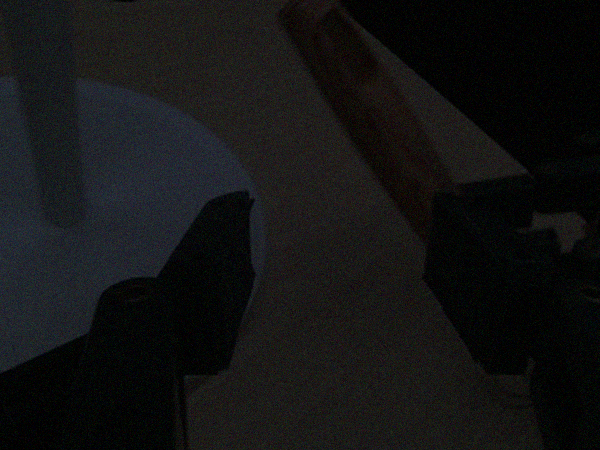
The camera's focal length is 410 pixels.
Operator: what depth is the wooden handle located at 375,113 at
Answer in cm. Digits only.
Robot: 12
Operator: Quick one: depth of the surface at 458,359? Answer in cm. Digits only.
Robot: 25
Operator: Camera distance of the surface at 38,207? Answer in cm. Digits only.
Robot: 21
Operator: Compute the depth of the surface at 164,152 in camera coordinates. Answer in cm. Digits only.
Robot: 25
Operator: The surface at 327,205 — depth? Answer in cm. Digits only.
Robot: 29
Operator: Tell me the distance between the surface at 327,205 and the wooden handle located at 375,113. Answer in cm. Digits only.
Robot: 17
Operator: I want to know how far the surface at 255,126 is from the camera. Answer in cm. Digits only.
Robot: 31
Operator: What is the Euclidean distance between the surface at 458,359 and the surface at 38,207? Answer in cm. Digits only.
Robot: 25
